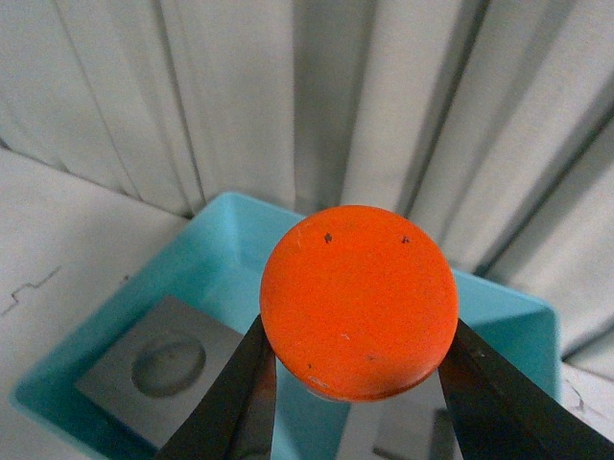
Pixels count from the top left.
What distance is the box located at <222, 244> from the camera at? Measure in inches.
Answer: The depth is 16.0 inches.
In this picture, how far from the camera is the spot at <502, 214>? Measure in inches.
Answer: The spot at <502, 214> sits about 11.5 inches away.
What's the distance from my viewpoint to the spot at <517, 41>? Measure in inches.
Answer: It's roughly 8.5 inches from the lens.
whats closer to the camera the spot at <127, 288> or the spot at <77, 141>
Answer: The spot at <127, 288>, I think.
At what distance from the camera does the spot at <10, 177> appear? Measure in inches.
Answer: It's roughly 21.5 inches from the lens.
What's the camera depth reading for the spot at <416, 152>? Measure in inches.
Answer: Close to 11.9 inches.
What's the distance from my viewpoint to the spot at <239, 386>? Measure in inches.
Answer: The camera is 2.8 inches from the spot at <239, 386>.
